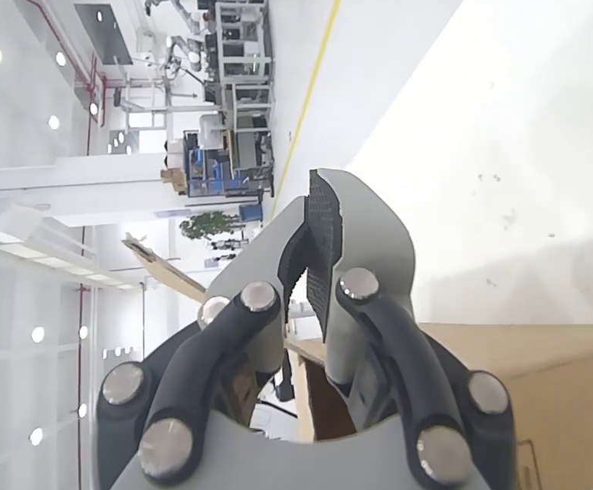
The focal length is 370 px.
the point at (x=497, y=188) range from camera:
11 inches.
further back: the point at (x=383, y=432) or the point at (x=361, y=404):
The point at (x=361, y=404).
camera-to-point at (x=417, y=361) distance:
3 inches.
proximity winner the point at (x=129, y=303) vs the point at (x=197, y=156):
The point at (x=197, y=156).
3D distance between the point at (x=16, y=444) and the point at (x=197, y=156):
186 inches.
d(the point at (x=497, y=188), the point at (x=417, y=361)):
10 inches.
depth at the point at (x=16, y=444):
211 inches.
estimated 3D distance, the point at (x=383, y=432) to the point at (x=129, y=303):
311 inches.
